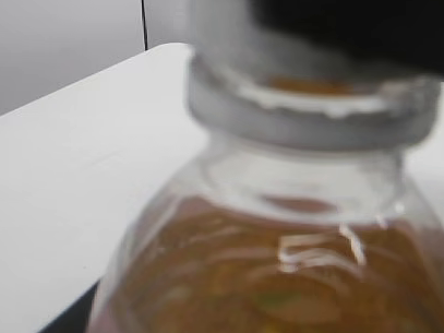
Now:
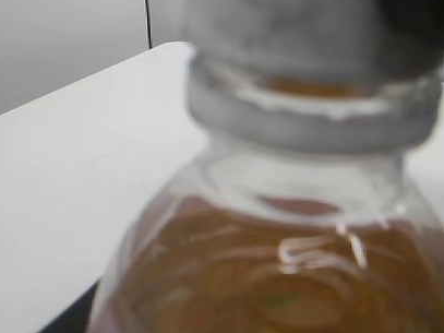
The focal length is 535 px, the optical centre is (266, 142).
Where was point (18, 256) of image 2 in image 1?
[17, 258]
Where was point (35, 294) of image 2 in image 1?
[34, 296]
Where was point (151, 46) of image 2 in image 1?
[147, 47]
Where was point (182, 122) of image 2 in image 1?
[180, 123]
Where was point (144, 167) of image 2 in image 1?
[142, 168]
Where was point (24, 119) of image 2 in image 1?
[22, 121]
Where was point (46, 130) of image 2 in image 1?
[44, 132]
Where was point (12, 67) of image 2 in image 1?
[10, 68]
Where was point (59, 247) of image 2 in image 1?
[58, 249]
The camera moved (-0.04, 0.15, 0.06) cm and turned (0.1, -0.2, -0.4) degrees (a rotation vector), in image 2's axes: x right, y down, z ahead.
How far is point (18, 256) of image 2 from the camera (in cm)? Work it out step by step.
Same point in image 1: (17, 258)
Lens distortion: small
Corrected for the turn = (17, 258) rotated by (-0.1, 0.2, 0.4) degrees = (18, 257)
Disparity in y = 257 − 256 = 1 px, too small to triangulate
Estimated depth ≈ 33.3 cm
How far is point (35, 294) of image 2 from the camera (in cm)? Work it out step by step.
Same point in image 1: (34, 296)
Lens distortion: small
Corrected for the turn = (34, 296) rotated by (-0.1, 0.2, 0.4) degrees = (35, 295)
Disparity in y = 295 − 294 = 1 px, too small to triangulate
Estimated depth ≈ 30.5 cm
